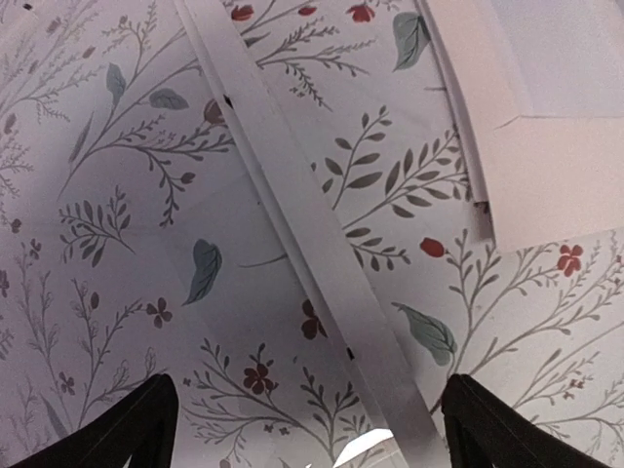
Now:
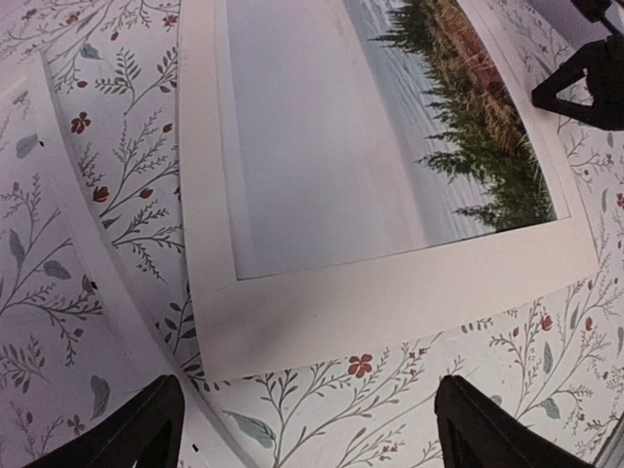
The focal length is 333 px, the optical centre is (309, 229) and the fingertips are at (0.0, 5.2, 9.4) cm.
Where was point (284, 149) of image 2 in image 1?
out of view
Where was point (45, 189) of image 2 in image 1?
[163, 15]
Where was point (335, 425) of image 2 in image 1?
[531, 340]
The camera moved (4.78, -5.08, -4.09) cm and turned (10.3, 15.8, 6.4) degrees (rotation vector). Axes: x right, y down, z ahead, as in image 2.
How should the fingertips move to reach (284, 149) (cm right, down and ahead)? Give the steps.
Same point in image 1: out of view, so can't triangulate
Estimated depth ~ 19.2 cm
Right of the camera = (x - centre x) * depth / focal length = (284 - 309) * 19.2 / 333 = -1.4 cm
Down from the camera = (y - centre y) * depth / focal length = (149 - 229) * 19.2 / 333 = -4.6 cm
Offset = (right, down, depth) - fingertips = (-1.4, -4.6, 19.2) - (0.0, 5.2, 9.4) = (-1.4, -9.8, 9.8) cm
Between the fingers? no
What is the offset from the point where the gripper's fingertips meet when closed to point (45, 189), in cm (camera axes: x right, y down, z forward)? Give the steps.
Same point in image 1: (163, 15)
Lens distortion: too large to triangulate
Estimated depth ~ 16.9 cm
Right of the camera ~ -17.2 cm
Down from the camera ~ -2.6 cm
Offset = (right, down, depth) - fingertips = (-17.2, -2.6, 16.9) - (0.0, 5.2, 9.4) = (-17.2, -7.8, 7.5) cm
Between the fingers? no
